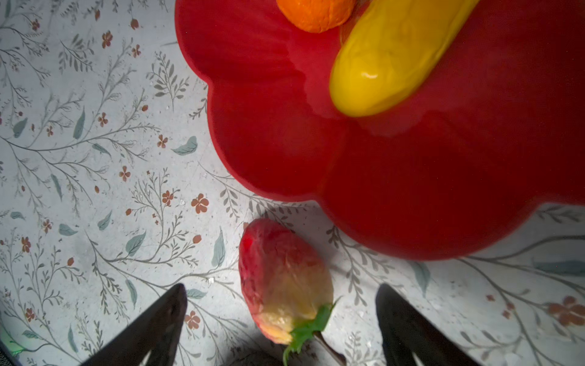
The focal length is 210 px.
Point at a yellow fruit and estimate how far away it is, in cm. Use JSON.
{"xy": [403, 34], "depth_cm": 8.6}
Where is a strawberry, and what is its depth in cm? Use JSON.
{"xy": [287, 286], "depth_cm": 10.6}
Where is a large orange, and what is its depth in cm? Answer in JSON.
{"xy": [315, 16], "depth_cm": 12.4}
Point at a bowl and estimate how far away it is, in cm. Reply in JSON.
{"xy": [427, 177], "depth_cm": 10.8}
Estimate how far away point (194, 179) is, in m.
0.179
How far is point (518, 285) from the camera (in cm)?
11.8
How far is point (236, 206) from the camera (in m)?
0.167
